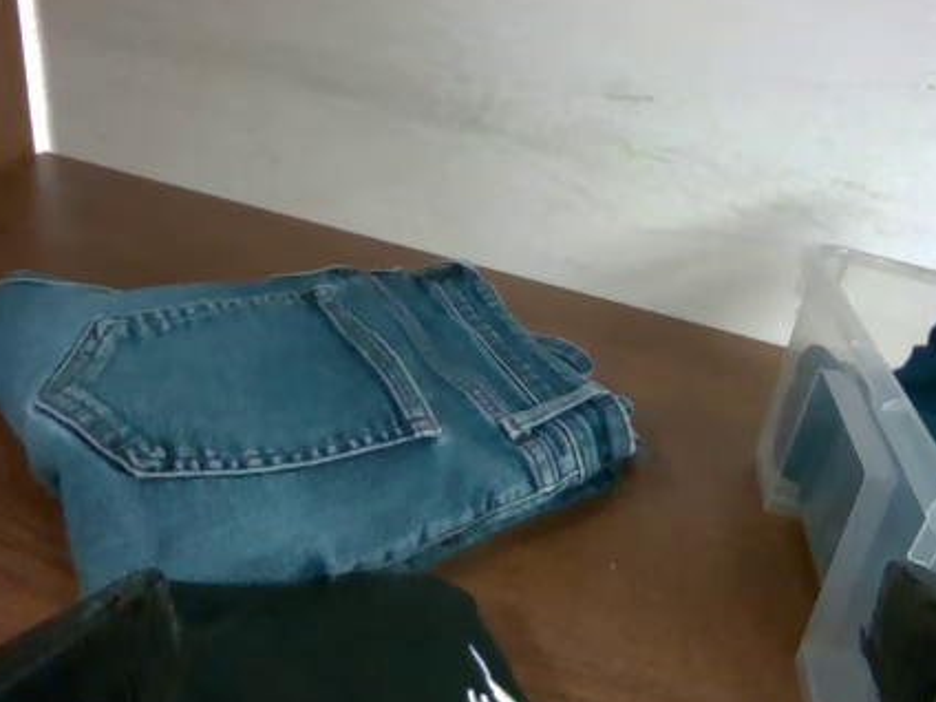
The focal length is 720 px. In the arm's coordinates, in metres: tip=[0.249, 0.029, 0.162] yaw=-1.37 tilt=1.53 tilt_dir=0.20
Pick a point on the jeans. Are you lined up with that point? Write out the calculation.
Jeans: at (296, 427)
Where the gripper would land, going straight down: below the picture
Offset right in the picture ≈ -0.080 m
Offset up in the picture ≈ 0.189 m
Picture right, in the arm's axes = (cos(yaw), sin(yaw)) = (cos(-1.37), sin(-1.37)) = (0.199, -0.980)
Picture up, in the arm's axes = (-sin(yaw), cos(yaw)) = (0.980, 0.199)
Move = offset right · picture right + offset up · picture up = -0.080 · (0.199, -0.980) + 0.189 · (0.980, 0.199) = (0.169, 0.116) m
New position = tip + move = (0.249, 0.029) + (0.169, 0.116) = (0.418, 0.145) m
Length of the move = √(0.169² + 0.116²) = 0.205 m
Lined up (within 0.02 m)? 0.205 ≥ 0.02, so no
